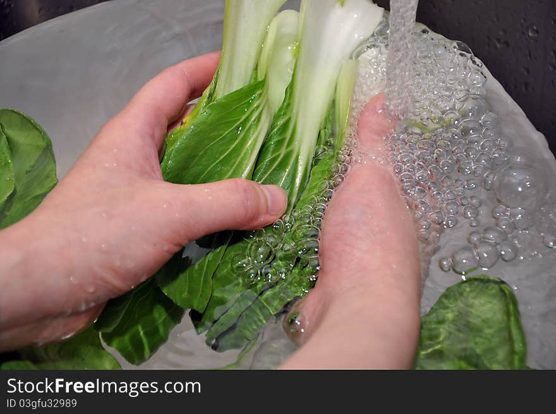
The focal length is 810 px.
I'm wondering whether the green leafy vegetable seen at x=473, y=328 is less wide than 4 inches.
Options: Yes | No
Yes
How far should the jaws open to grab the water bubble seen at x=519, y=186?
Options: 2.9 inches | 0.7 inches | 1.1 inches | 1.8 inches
1.1 inches
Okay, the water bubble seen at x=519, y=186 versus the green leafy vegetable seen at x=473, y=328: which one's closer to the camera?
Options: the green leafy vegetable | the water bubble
the green leafy vegetable
